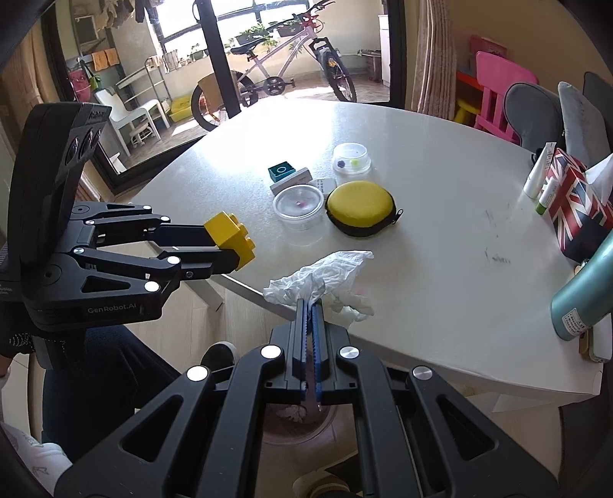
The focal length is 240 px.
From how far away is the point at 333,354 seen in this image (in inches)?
3.30

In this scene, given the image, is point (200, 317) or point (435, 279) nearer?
point (435, 279)

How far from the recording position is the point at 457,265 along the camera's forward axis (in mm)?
216

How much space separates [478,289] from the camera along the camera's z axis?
0.19 m

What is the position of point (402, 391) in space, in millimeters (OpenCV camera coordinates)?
(33, 49, 65)

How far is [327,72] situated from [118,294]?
5.711ft

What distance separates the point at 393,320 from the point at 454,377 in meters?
0.09

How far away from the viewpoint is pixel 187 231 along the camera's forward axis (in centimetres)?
16.0

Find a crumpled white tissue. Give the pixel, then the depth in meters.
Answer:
[326,278], 0.130 meters

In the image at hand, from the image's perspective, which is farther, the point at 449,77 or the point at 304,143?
the point at 449,77

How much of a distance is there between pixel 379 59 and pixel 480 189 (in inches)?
95.91

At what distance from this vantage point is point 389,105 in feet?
4.42

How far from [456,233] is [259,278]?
0.23 m

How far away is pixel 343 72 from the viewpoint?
4.485ft

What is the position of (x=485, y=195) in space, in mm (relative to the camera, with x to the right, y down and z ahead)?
(270, -80, 272)

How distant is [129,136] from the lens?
1938 millimetres

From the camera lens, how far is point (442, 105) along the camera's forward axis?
1043 millimetres

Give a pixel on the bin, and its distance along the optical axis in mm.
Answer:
(299, 425), 470 mm
